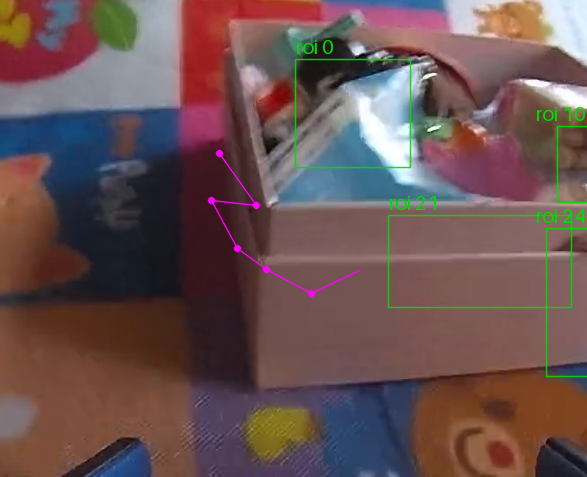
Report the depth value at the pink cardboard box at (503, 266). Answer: Depth: 20.0 centimeters.
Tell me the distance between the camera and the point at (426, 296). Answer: The point at (426, 296) sits about 20.2 centimeters away.
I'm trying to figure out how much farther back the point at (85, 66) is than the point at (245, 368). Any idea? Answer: It's 19.3 centimeters farther away.
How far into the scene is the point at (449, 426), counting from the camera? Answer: Around 20.6 centimeters.
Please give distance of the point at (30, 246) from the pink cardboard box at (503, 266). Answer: Estimated: 19.5 centimeters.
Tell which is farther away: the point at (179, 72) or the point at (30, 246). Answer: I'd go with the point at (179, 72).
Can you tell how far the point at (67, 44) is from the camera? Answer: About 41.9 centimeters.
